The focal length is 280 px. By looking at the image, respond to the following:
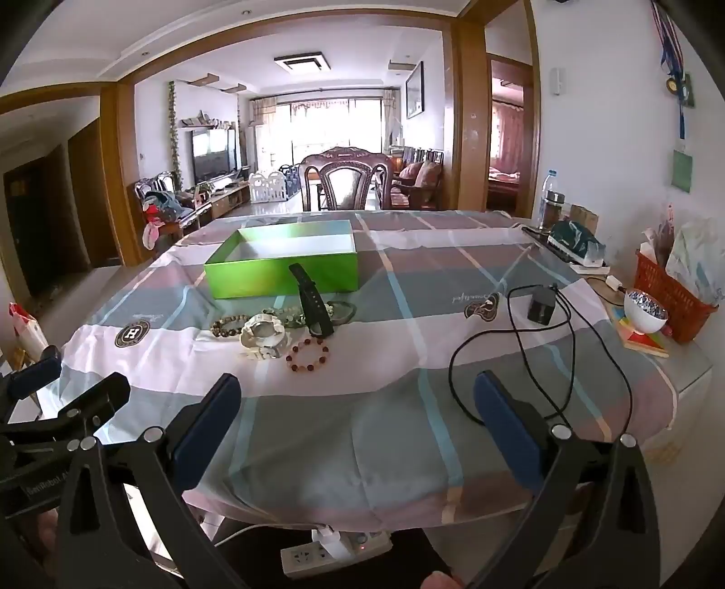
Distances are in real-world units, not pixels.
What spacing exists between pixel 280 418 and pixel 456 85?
103.12 inches

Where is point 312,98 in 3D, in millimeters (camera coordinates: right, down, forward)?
(-992, -4201, 4860)

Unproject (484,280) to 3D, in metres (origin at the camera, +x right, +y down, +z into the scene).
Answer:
(0.255, -0.030, 0.528)

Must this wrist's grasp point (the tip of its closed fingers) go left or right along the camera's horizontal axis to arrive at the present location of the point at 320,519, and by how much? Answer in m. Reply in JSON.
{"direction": "left", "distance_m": 0.035}

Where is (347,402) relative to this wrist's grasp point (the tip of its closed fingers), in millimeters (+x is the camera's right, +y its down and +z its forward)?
(-14, 81, 161)

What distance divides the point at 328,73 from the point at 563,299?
560.4 cm

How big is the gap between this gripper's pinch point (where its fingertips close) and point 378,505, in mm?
157

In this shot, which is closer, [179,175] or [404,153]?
[179,175]

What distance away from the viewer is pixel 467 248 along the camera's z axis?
671mm

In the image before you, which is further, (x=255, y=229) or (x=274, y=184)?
(x=274, y=184)

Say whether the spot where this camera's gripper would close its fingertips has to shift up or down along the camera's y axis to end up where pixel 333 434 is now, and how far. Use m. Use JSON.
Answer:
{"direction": "down", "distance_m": 0.103}

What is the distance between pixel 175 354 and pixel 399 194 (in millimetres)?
3088

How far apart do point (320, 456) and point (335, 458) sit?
15 millimetres

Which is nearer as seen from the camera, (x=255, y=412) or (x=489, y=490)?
(x=489, y=490)

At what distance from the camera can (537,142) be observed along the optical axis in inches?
39.69

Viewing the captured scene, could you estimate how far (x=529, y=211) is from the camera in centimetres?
121.0

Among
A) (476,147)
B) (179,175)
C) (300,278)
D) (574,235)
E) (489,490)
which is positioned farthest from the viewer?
(179,175)

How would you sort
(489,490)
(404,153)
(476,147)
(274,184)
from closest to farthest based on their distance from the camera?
1. (489,490)
2. (476,147)
3. (404,153)
4. (274,184)

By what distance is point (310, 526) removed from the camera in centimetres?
18.0

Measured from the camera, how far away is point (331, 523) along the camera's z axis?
18.2cm

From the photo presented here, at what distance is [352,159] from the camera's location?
1.20m

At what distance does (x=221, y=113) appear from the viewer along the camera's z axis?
4030 mm

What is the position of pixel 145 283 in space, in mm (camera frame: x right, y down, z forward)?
(-527, -27, 540)

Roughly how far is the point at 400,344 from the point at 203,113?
205.74 inches

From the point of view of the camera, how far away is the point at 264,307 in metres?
0.45

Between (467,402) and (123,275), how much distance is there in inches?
141.65

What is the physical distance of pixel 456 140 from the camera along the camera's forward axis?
207.1 cm
